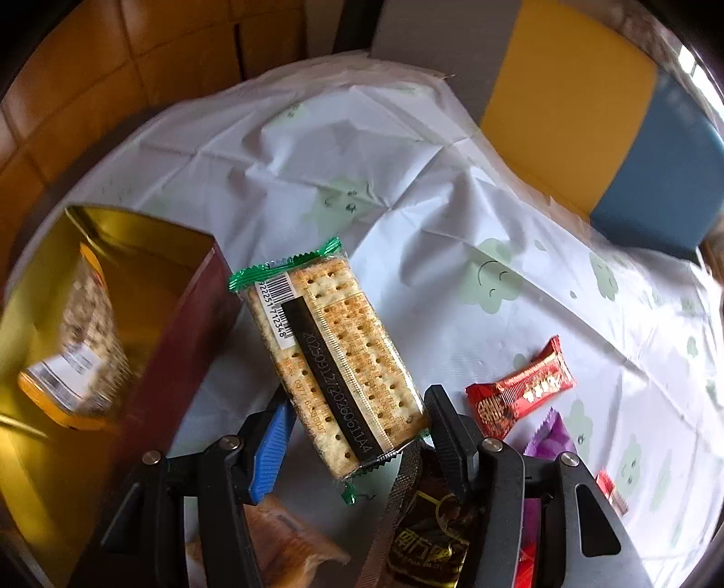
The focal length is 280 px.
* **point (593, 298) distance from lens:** 17.7 cm
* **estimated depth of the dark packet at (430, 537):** 7.6 cm
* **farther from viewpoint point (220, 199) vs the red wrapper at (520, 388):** point (220, 199)
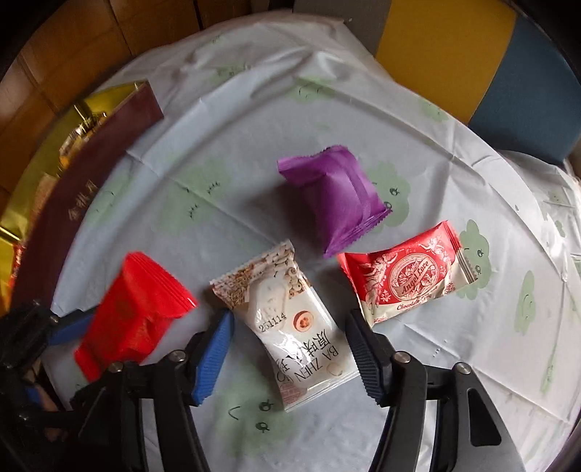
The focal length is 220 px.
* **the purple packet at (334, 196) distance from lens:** 11.3 cm
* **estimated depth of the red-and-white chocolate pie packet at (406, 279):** 11.2 cm
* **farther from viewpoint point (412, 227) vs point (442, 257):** point (412, 227)
